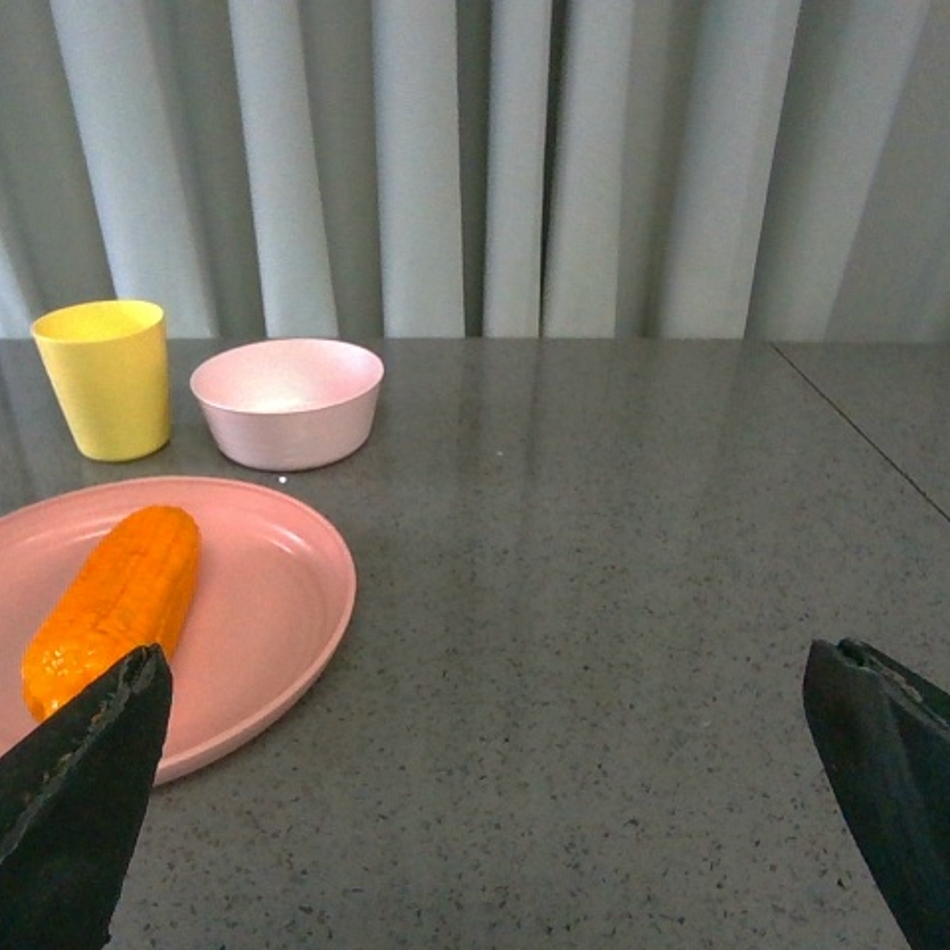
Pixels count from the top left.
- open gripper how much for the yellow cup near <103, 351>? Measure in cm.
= 6.6
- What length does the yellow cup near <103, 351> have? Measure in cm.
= 10.3
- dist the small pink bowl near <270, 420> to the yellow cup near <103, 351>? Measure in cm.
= 10.2
